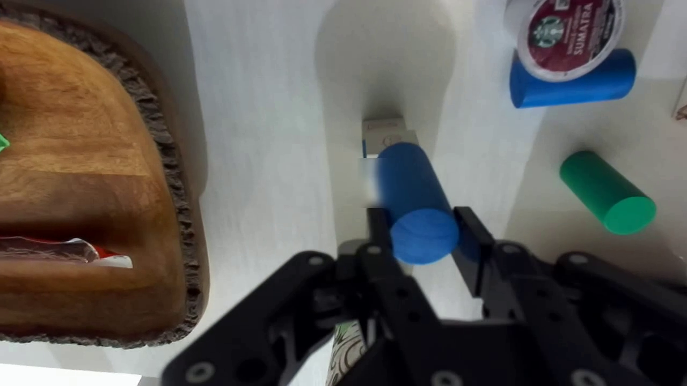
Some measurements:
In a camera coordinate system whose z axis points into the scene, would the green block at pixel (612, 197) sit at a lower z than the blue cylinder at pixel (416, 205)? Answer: No.
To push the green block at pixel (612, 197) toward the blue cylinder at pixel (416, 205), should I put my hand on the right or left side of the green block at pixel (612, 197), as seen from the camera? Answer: Right.
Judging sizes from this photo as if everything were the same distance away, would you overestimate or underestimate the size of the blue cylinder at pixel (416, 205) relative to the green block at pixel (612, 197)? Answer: Overestimate.
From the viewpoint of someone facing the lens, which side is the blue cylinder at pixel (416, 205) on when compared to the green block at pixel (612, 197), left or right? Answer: Right.
